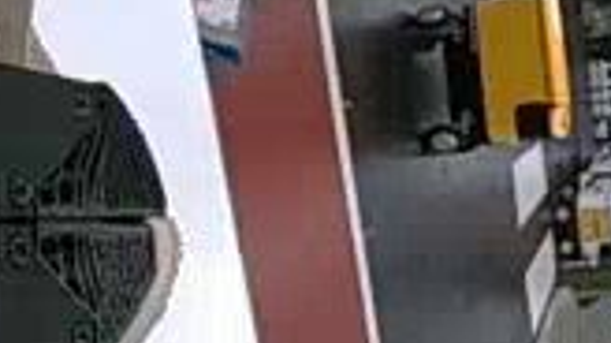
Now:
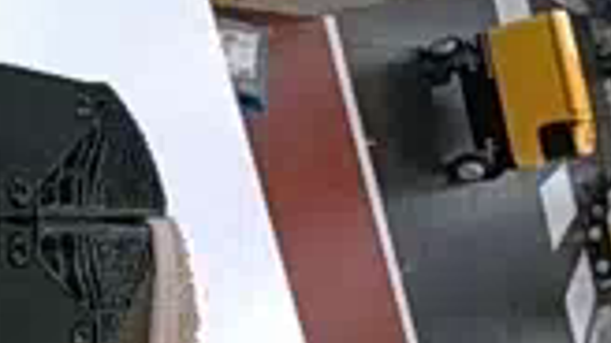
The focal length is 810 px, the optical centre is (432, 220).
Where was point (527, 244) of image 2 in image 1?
[493, 220]
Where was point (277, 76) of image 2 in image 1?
[258, 30]
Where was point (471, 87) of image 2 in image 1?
[453, 58]
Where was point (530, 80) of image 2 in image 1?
[512, 59]
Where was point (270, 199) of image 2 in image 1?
[240, 152]
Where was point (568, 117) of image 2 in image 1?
[545, 99]
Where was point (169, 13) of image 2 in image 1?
out of view
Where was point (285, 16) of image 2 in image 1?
out of view
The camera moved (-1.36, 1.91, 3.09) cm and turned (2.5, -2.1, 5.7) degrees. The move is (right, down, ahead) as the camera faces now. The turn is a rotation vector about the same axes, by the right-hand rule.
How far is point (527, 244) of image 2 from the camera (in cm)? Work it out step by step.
Same point in image 1: (493, 220)
Lens distortion: small
Without the rotation = (493, 220) rotated by (-2.5, 2.1, -5.7) degrees = (524, 248)
Disparity in y = 248 - 244 = 4 px, too small to triangulate
Estimated depth: about 582.0 cm
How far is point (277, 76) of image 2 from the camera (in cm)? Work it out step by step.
Same point in image 1: (258, 30)
Lens distortion: small
Without the rotation = (258, 30) rotated by (-2.5, 2.1, -5.7) degrees = (274, 85)
Disparity in y = 85 - 76 = 9 px, too small to triangulate
Estimated depth: about 250.9 cm
